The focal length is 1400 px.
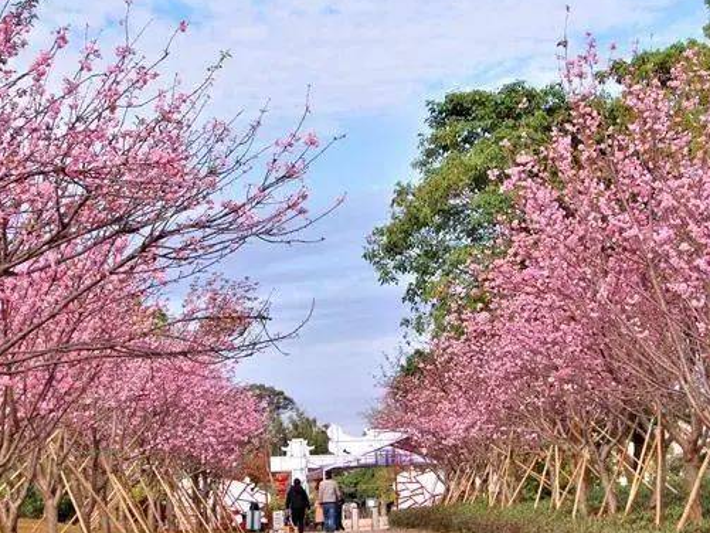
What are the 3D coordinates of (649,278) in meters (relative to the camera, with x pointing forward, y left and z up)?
(16.23, -3.42, -0.14)

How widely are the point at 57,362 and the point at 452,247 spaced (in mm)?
21737

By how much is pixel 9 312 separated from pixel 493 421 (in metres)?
17.1

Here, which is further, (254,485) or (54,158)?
(254,485)

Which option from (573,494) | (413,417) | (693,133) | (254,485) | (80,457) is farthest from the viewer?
(254,485)

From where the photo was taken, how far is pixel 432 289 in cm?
3094

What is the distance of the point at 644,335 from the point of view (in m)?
15.8

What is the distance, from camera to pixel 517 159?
56.3 ft

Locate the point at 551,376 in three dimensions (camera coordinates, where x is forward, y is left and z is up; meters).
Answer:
(19.69, -2.78, -1.55)

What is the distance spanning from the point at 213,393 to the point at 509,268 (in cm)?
1505

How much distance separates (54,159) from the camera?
8.69 metres

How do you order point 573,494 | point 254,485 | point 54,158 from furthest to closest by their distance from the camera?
point 254,485, point 573,494, point 54,158

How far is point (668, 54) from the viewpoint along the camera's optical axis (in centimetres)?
2855

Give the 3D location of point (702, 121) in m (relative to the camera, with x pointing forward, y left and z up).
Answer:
(16.92, -4.21, 1.76)

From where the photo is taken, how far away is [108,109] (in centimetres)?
978

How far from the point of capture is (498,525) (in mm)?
23545

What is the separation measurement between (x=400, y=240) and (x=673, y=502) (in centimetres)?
1059

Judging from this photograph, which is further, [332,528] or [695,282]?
[332,528]

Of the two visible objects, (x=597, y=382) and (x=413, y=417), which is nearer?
(x=597, y=382)

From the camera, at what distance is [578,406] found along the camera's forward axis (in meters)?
23.2

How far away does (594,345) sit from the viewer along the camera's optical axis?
61.2 feet

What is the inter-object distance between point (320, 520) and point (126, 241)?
4240cm

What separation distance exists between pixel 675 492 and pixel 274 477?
4385cm
